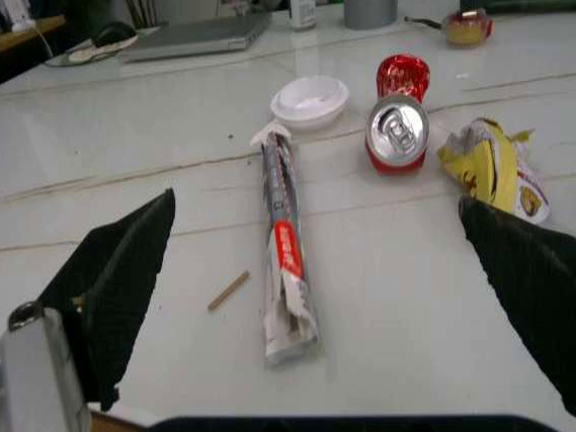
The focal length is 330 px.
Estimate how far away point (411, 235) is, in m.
0.249
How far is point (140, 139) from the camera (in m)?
0.446
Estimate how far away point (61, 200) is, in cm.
36.8
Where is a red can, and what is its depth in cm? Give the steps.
Location: (398, 120)
Edges: (396, 173), (398, 55)
Size in pixels = √((398 - 396)² + (173 - 55)²) = 118 px
Actual size ≈ 11.3 cm
Distance = focal length × actual size / size in pixels = 330 × 11.3 / 118 = 31.6 cm
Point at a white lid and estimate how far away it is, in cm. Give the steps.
Location: (297, 107)
Edges: (270, 105), (346, 99)
Size in pixels = √((346 - 270)² + (105 - 99)²) = 76 px
Actual size ≈ 9.1 cm
Distance = focal length × actual size / size in pixels = 330 × 9.1 / 76 = 39.5 cm
